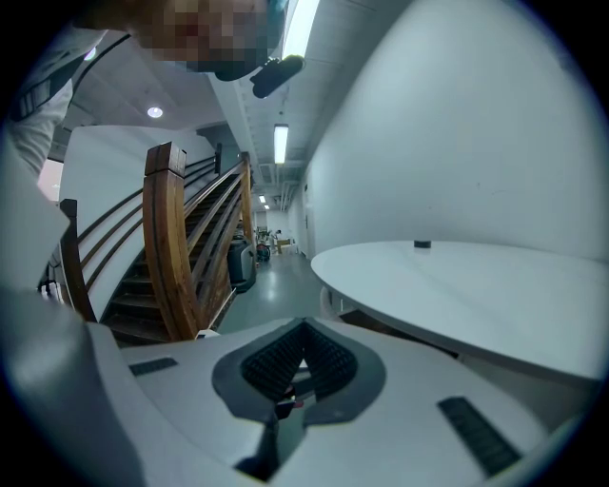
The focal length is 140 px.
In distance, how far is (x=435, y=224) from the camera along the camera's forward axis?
1.711 ft

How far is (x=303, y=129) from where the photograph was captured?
2.056 meters

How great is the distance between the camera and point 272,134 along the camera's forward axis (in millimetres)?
2108

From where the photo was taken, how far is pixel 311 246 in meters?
3.010

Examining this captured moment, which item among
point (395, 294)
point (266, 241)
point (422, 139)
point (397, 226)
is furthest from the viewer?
point (266, 241)

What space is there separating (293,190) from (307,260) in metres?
2.152

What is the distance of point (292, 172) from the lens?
11.615 feet

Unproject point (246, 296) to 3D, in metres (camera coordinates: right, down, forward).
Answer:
(-0.737, 0.628, 1.681)

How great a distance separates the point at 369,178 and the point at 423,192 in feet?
1.593

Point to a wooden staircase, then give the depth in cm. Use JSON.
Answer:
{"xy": [182, 256], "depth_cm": 57.4}

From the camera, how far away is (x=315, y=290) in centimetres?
179.2

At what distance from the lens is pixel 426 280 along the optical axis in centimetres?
14.9

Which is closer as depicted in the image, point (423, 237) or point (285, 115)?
point (423, 237)

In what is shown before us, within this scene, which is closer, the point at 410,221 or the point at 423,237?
the point at 423,237

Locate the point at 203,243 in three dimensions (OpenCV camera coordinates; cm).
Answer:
(-84.7, -2.6, 104.5)

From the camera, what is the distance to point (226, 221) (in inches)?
66.96

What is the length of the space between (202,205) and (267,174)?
2.566m

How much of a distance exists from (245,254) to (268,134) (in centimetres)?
206.7
